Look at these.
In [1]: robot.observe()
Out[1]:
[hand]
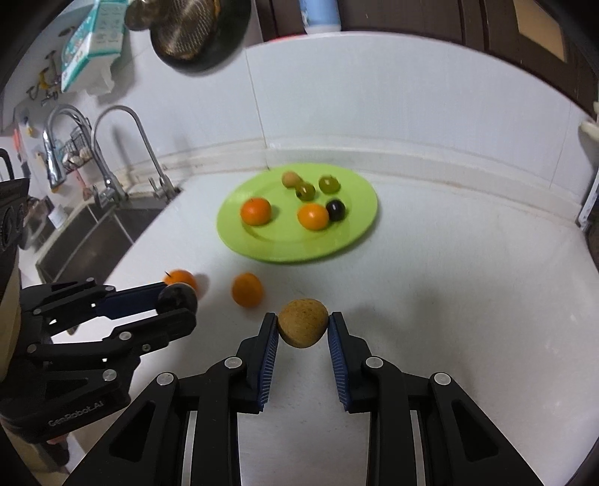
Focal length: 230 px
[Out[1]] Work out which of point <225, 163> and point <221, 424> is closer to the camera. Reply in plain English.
Of point <225, 163> and point <221, 424>, the one in front from the camera's view is point <221, 424>.
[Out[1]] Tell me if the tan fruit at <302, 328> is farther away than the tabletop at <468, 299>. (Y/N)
N
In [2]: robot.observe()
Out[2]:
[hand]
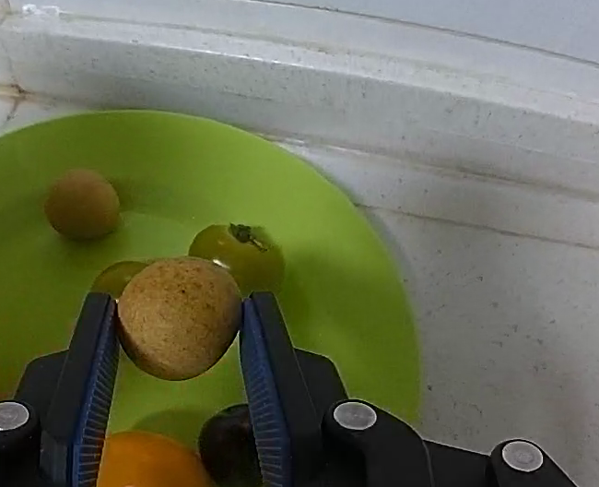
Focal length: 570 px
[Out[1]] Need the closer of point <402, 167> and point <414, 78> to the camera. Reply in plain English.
Out of point <402, 167> and point <414, 78>, closest to the camera is point <414, 78>.
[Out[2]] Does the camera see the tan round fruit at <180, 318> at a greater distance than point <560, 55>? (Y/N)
N
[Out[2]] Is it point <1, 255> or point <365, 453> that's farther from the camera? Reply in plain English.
When point <1, 255> and point <365, 453> are compared by camera distance, the farther is point <1, 255>.
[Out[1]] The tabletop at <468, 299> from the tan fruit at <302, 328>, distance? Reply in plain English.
The Euclidean distance from the tabletop at <468, 299> to the tan fruit at <302, 328> measures 192 millimeters.
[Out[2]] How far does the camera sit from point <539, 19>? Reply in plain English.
The camera is separated from point <539, 19> by 197 millimeters.
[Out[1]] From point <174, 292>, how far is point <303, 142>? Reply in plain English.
The Euclidean distance from point <174, 292> to point <303, 142> measures 348 millimeters.
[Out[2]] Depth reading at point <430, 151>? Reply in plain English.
Point <430, 151> has a depth from the camera of 247 millimeters.
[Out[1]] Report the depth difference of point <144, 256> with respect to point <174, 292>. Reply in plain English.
The depth of point <144, 256> exceeds that of point <174, 292> by 183 millimeters.
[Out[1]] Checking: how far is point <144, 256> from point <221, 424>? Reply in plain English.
Measured in 3D, the distance from point <144, 256> to point <221, 424> is 350 millimeters.
